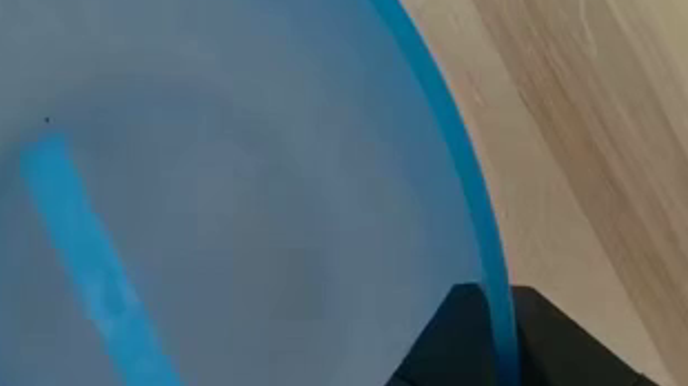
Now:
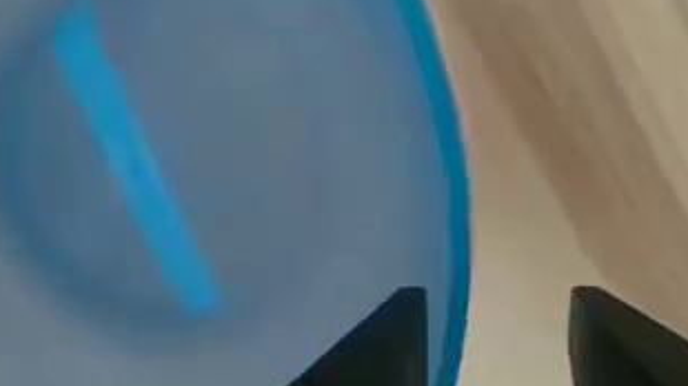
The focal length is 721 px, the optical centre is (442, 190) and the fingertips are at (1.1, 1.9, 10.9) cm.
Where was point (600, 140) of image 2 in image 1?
[681, 248]
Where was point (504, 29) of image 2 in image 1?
[580, 131]
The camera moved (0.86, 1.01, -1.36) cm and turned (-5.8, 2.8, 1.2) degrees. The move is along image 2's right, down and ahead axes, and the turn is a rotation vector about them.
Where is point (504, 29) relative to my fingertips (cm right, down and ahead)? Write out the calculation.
In image 1: (580, 131)
Lens distortion: small
Corrected for the turn = (580, 131) rotated by (5.8, -2.8, -1.2) degrees = (543, 55)
Shift in x = 543 - 504 = 39 px
Pixels from centre = 543 - 442 = 101 px
Depth = (focal length * move right - pixels from centre * move ahead) / shift = (721 * 0.86 - 101 * (-1.36)) / 39 = (620.06 - (-137.36)) / 39 = 757.42 / 39 = 19.4 cm
Right of the camera = (x - centre x) * depth / focal length = (504 - 442) * 19.4 / 721 = 1.7 cm
Down from the camera = (y - centre y) * depth / focal length = (29 - 190) * 19.4 / 721 = -4.3 cm
From the fingertips = (right, down, depth) - fingertips = (1.7, -4.3, 19.4) - (1.1, 1.9, 10.9) = (0.6, -6.2, 8.5) cm
Would closing now pinch that exact spot? no
